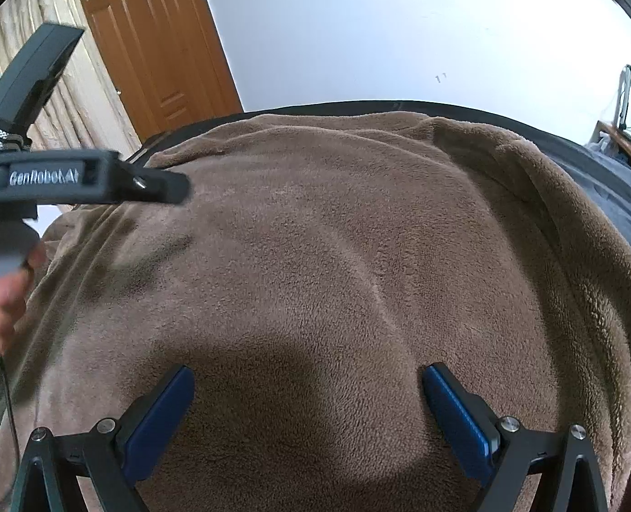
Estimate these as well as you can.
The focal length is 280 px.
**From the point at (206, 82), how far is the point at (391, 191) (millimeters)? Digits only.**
1654

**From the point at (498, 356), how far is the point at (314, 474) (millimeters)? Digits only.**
86

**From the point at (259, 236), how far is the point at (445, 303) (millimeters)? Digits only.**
104

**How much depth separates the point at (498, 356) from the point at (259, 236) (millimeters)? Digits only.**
64

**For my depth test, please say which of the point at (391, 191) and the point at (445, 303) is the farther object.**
point at (391, 191)

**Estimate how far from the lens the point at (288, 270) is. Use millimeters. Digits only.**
138

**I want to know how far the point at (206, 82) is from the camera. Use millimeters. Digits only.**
1323

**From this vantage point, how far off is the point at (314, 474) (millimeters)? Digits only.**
75

